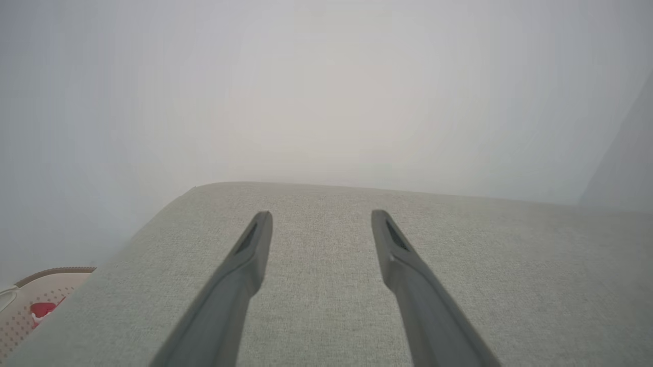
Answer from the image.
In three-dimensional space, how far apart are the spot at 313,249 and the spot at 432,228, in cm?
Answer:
15.7 cm
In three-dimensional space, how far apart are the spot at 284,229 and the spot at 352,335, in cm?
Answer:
15.6 cm
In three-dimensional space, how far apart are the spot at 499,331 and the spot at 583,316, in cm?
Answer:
8.9 cm
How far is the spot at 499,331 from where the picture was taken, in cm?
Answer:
21.1 cm
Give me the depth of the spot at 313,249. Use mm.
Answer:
296 mm
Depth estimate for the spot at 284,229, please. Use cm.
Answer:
33.1 cm
